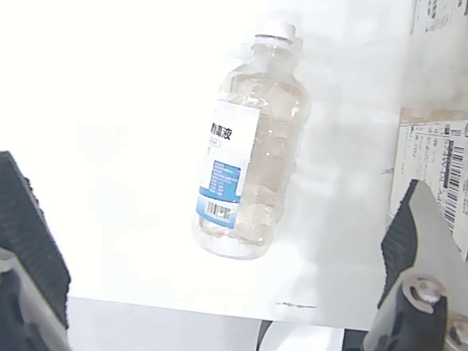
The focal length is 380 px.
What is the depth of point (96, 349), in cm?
109.6
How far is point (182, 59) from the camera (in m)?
0.34
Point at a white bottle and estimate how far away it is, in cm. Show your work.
Pixel: (263, 107)
Edges: (223, 256), (284, 22)
Size in the image = √((284 − 223)² + (256 − 22)²) = 242 px
Real size ≈ 18.8 cm
Distance from the camera = focal length × real size / size in the image = 380 × 18.8 / 242 = 29.5 cm
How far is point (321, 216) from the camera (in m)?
0.34
